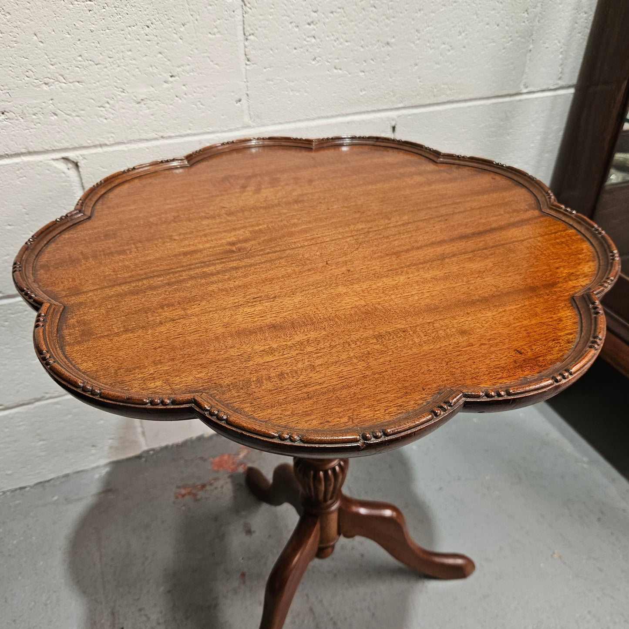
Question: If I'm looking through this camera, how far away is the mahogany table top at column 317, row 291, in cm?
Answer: 87.7 cm.

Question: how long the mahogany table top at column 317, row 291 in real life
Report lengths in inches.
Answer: 23.9 in.

